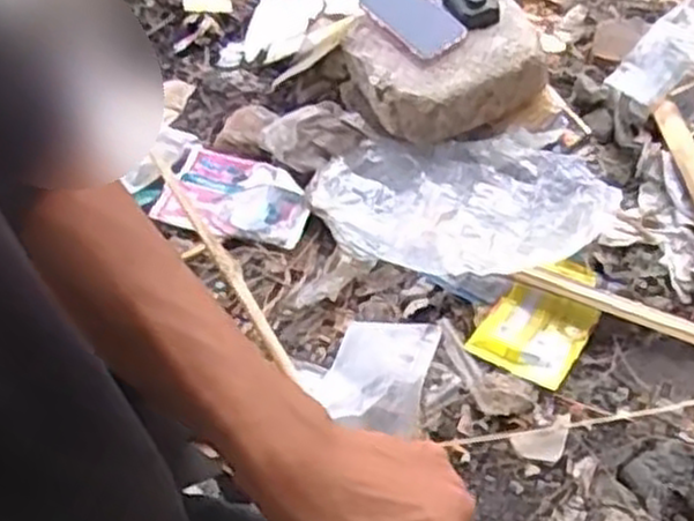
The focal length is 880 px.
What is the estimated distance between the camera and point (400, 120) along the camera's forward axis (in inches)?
38.88

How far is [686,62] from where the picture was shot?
100.2 cm

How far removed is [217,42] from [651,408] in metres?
0.724

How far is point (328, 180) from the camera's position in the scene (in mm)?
993

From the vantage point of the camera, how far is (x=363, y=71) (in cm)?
100.8

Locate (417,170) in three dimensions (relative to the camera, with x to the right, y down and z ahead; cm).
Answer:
(8.2, -10.2, 99.9)

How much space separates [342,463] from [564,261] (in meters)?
0.535

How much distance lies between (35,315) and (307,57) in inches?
31.00

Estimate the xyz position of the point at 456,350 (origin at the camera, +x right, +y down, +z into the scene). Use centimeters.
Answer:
(11.0, 8.9, 86.7)

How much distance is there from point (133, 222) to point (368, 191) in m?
0.538

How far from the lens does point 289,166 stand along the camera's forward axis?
101.0cm

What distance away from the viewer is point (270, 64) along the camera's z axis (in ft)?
3.665

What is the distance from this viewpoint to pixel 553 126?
101.4 cm

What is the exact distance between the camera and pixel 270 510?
42.5 centimetres

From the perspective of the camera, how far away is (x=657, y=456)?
782mm

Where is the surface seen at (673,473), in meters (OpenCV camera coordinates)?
(0.293, 0.191, 0.759)
